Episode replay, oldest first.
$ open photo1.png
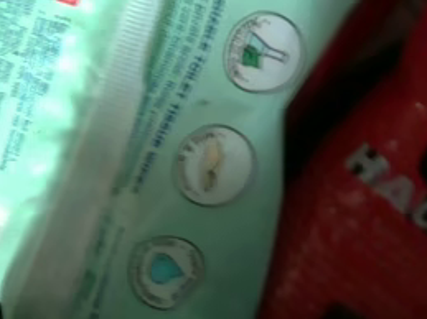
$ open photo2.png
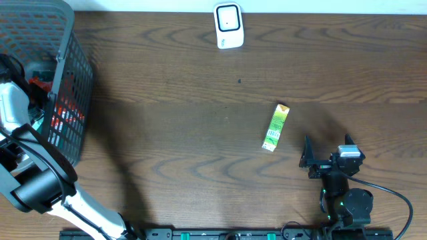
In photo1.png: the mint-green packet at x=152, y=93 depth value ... 87 mm.
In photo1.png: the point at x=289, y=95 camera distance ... 85 mm.
